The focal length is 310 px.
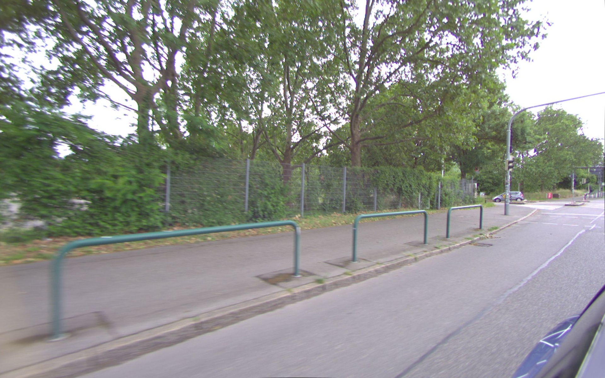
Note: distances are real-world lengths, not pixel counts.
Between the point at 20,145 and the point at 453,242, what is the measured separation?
32.5 ft

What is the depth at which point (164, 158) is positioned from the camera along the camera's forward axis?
808 cm

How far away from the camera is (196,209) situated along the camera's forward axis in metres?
8.93

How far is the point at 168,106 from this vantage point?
7.51 meters

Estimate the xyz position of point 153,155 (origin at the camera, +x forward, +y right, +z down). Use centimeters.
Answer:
(795, -369, -74)

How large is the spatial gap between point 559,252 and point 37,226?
11896 millimetres

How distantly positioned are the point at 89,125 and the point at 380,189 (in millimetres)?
12257

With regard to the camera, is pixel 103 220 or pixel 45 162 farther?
pixel 103 220

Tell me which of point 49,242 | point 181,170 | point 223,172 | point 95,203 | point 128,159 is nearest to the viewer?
point 49,242

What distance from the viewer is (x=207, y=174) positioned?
29.8 feet

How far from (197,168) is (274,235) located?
291 centimetres

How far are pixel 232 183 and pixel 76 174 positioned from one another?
405cm

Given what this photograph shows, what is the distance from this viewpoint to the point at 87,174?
275 inches

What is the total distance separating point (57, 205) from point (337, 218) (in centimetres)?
818

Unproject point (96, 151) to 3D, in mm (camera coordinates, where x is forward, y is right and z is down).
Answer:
(6995, -4513, -740)

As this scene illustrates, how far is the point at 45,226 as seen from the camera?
6535 mm

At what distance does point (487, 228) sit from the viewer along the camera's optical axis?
428 inches

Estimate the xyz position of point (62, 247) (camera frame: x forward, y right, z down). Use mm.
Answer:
(6012, -4535, 1155)

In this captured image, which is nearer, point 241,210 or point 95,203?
point 95,203

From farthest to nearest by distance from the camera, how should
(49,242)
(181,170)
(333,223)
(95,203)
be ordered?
(333,223), (181,170), (95,203), (49,242)

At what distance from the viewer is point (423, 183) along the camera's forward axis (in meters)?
18.0

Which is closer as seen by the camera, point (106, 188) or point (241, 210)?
point (106, 188)

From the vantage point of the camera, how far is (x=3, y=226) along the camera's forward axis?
20.0 ft
